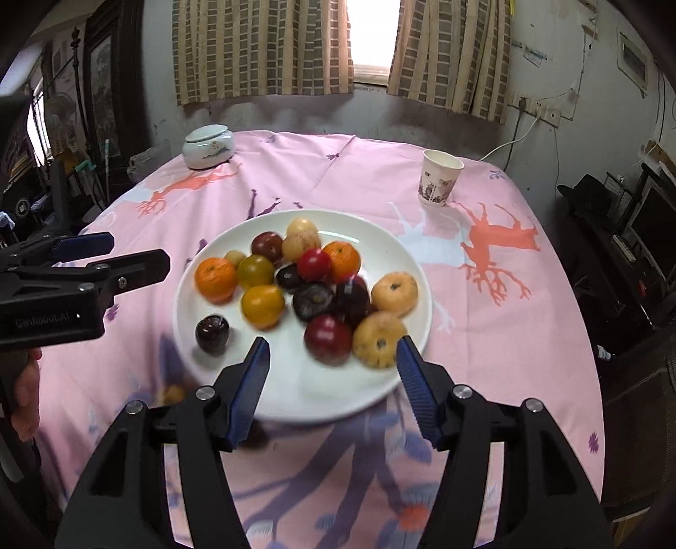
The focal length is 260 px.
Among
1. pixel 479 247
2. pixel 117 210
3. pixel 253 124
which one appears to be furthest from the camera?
pixel 253 124

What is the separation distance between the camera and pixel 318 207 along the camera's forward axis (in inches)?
15.63

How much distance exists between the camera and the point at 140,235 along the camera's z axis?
13.75 inches

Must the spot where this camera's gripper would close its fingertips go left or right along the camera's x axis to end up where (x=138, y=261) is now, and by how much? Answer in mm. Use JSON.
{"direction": "left", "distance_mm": 103}

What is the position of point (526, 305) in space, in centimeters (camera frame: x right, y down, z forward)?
(23.7, 3.6, 25.7)

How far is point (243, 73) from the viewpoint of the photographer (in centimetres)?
87.4

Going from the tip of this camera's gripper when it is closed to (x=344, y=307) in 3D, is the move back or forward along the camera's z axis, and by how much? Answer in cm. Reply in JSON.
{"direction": "forward", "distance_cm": 9.0}

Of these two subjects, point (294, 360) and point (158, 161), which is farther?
point (158, 161)

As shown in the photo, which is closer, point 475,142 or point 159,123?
point 475,142

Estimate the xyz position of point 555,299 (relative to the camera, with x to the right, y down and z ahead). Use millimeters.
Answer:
(301, 32, 259)

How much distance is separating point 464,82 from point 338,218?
0.784 meters

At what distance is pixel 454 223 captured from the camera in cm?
36.8

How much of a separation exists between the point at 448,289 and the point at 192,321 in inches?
10.99

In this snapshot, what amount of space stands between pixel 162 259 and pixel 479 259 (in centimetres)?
34.8

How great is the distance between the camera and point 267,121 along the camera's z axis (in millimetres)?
1068

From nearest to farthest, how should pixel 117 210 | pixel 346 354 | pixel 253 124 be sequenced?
pixel 346 354 → pixel 117 210 → pixel 253 124

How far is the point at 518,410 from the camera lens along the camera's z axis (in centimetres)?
6.4

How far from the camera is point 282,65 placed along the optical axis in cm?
72.4

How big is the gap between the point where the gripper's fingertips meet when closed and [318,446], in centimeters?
10.9

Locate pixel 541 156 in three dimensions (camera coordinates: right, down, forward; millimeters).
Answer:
(921, -537, 794)

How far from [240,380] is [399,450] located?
0.159 meters

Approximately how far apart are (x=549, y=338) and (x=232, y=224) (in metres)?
0.457

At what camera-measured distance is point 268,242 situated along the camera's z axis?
0.903 ft

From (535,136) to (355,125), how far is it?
0.824m

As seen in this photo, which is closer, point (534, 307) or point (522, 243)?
point (534, 307)

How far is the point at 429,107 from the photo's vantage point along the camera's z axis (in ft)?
2.807

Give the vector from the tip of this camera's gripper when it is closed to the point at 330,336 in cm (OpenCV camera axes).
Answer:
(-0.5, 1.1, 7.2)
